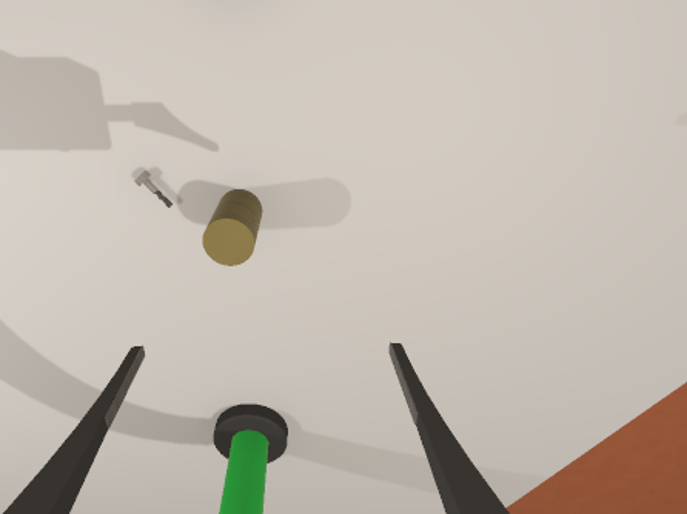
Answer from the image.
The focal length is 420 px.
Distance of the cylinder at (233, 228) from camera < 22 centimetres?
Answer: nope
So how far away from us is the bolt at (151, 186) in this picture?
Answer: 35.1 centimetres
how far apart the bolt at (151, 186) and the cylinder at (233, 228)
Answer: 10.0 centimetres
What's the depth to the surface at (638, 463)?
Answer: 188.6 centimetres
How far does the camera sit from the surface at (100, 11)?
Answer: 29.7 centimetres
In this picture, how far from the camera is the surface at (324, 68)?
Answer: 33.3 centimetres
